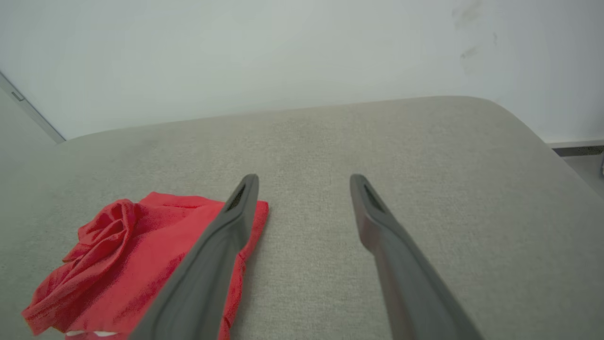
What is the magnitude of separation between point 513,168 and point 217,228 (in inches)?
14.73

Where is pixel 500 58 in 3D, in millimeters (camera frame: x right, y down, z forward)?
(492, -267, 545)

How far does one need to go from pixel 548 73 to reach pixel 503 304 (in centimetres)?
68.6

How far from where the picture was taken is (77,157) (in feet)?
1.616

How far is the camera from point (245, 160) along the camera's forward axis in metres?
0.369

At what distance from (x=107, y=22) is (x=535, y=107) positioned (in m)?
1.180

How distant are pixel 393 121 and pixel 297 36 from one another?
0.336 meters

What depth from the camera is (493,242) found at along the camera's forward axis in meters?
0.227

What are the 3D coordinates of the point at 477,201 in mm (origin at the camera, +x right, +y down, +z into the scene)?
(205, 40, 261)

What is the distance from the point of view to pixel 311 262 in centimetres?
23.7

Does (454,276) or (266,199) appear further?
(266,199)

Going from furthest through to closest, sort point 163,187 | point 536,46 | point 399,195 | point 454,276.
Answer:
1. point 536,46
2. point 163,187
3. point 399,195
4. point 454,276

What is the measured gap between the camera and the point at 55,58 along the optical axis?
648mm

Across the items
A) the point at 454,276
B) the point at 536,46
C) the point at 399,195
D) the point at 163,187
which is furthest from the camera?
the point at 536,46

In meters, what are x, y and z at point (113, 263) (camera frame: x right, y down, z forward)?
(-0.189, 0.098, 0.223)

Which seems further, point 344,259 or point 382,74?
point 382,74

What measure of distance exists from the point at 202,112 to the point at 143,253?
1.891 ft

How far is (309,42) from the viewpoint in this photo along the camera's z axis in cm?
56.8

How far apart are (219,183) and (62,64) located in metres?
0.767

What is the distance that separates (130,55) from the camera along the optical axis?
625mm

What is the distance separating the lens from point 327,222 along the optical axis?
265 millimetres

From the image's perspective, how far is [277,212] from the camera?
283mm

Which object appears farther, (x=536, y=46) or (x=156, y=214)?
(x=536, y=46)
